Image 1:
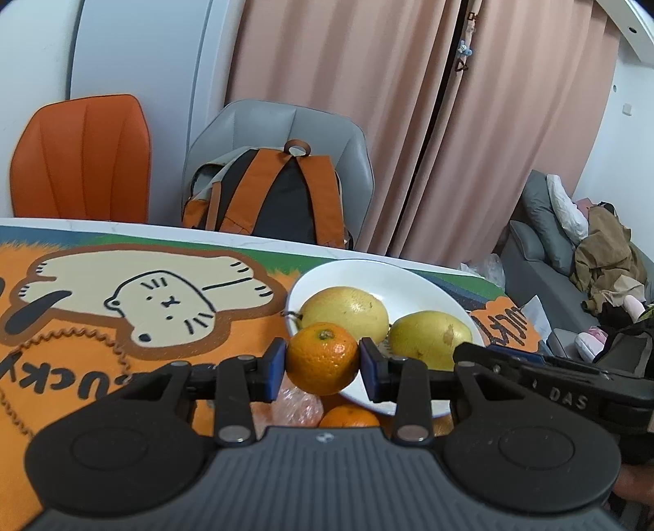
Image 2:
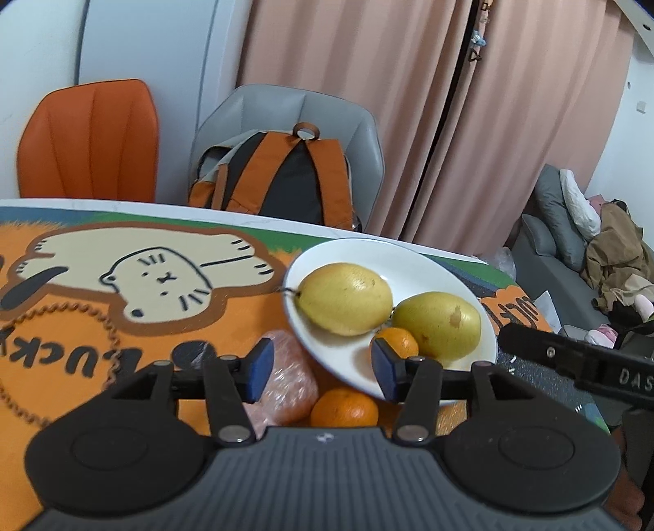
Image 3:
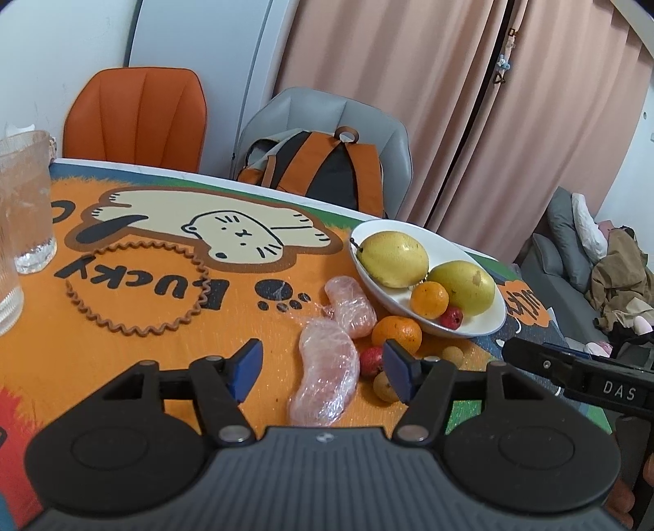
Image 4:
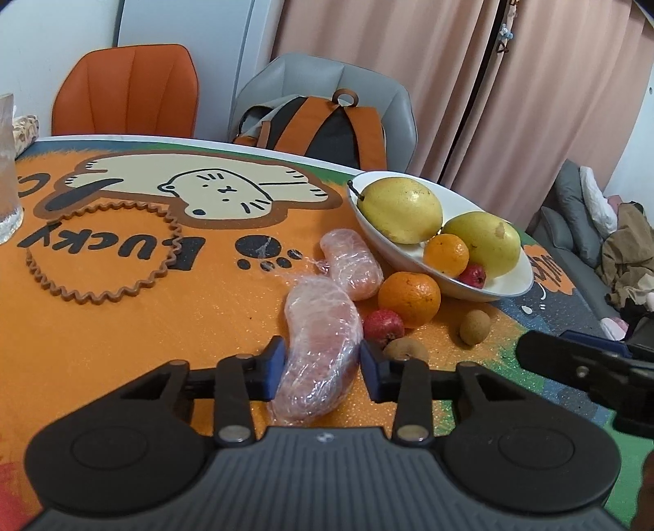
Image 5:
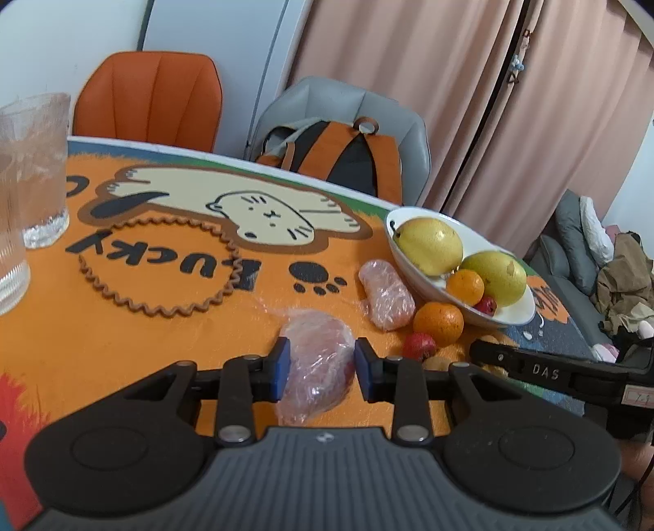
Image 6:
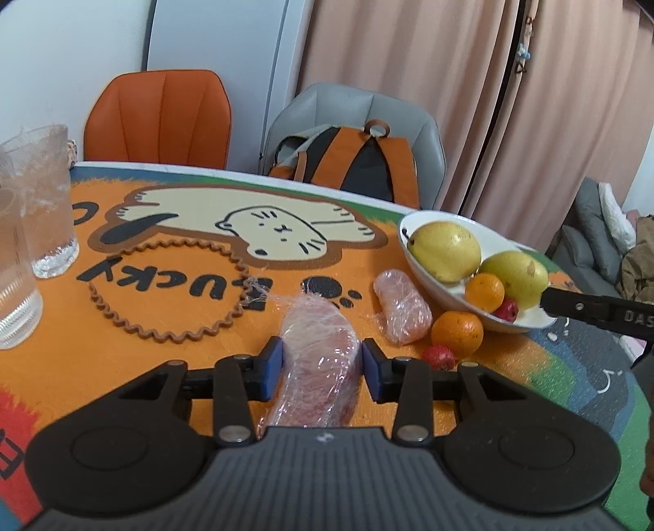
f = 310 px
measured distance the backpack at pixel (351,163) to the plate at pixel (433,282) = 19.5 inches
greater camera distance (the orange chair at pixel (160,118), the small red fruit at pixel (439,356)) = the orange chair
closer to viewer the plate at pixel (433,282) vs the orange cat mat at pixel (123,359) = the orange cat mat
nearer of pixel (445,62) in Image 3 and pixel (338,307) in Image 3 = pixel (338,307) in Image 3
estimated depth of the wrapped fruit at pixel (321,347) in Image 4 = 5.5 inches
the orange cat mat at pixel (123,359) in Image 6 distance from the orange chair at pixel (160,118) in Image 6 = 35.4 inches
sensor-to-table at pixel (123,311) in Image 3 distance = 8.3 inches
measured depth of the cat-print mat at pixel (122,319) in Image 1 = 9.7 inches
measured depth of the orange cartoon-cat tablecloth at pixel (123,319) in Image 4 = 6.1 inches
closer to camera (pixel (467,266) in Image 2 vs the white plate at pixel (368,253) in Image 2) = the white plate at pixel (368,253) in Image 2
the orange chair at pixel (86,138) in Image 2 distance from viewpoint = 24.9 inches
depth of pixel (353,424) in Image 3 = 7.8 inches
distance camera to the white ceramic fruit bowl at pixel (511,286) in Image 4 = 9.6 inches
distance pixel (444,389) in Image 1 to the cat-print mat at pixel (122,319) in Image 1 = 11.1 inches
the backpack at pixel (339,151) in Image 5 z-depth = 26.5 inches
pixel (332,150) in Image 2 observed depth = 25.3 inches
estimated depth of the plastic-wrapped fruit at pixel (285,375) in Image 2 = 7.9 inches
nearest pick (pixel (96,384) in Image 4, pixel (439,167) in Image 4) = pixel (96,384) in Image 4
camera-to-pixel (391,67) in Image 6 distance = 45.7 inches
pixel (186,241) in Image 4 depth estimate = 8.7 inches
